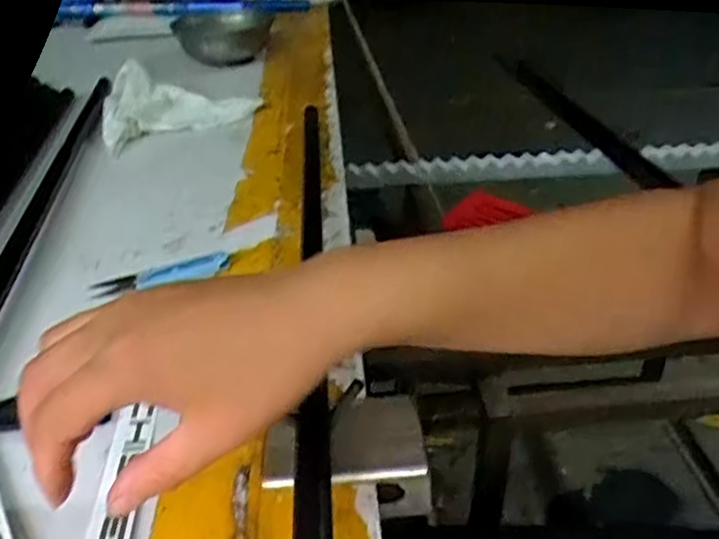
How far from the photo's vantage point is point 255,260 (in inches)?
19.68

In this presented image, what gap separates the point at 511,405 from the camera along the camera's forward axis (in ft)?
1.979

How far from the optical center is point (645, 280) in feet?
1.046

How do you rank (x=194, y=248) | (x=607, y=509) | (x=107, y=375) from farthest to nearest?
1. (x=607, y=509)
2. (x=194, y=248)
3. (x=107, y=375)

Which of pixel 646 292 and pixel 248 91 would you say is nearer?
pixel 646 292

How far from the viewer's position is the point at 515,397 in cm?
59.8

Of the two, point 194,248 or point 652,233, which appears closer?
point 652,233

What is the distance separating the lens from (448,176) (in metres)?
0.984

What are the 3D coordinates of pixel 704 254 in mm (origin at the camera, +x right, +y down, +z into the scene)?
(165, -7, 311)

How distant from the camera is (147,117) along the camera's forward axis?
2.408 feet

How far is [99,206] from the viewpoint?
1.906 ft

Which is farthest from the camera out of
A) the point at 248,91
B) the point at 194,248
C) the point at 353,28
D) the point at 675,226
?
the point at 353,28

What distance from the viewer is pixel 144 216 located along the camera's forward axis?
57.2cm

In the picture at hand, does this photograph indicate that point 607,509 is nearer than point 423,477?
No

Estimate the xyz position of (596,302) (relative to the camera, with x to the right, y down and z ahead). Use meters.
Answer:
(0.119, 0.017, 0.327)

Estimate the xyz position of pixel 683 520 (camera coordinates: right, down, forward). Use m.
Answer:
(0.553, 0.429, 1.115)

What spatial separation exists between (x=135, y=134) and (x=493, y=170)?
50.8 centimetres

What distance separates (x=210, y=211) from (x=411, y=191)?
50.5 centimetres

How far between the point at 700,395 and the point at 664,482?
0.624 meters

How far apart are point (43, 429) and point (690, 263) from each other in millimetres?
292

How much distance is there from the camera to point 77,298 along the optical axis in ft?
1.571

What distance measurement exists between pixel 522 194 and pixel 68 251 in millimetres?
745

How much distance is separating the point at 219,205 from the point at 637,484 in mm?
929
